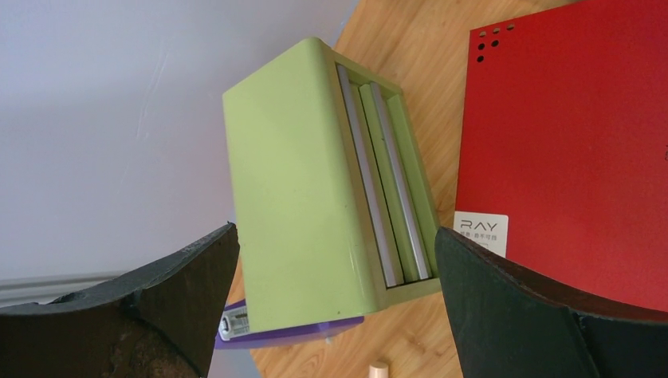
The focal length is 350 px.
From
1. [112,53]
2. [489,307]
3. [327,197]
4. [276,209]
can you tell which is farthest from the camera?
[112,53]

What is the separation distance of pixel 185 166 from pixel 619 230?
1.957 feet

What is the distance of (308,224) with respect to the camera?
0.32m

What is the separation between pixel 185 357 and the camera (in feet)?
0.32

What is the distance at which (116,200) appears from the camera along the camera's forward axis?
571 millimetres

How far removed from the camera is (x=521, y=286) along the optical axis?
0.08 metres

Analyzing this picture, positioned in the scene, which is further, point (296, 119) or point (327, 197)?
point (296, 119)

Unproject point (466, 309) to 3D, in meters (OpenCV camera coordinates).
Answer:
(0.044, 0.040, 0.112)

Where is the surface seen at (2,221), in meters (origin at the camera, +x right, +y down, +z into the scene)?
(-0.474, 0.046, 0.496)

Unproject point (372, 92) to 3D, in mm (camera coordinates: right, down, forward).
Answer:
(48, -119, 425)

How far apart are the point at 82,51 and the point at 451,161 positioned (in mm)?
466

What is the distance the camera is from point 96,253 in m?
0.62

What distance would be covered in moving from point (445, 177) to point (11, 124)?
0.54m

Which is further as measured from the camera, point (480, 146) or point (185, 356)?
point (480, 146)

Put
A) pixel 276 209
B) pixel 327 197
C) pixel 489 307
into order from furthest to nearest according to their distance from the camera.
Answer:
pixel 276 209 → pixel 327 197 → pixel 489 307

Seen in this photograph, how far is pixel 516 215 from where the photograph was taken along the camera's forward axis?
345mm

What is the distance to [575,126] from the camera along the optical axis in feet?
1.05

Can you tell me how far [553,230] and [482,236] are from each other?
6.7cm

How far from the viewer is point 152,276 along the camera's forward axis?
0.09 m

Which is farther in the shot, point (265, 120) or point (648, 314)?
point (265, 120)

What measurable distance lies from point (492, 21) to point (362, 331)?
44.0cm

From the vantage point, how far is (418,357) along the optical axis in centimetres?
43.2

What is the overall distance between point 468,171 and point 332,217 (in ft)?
0.58
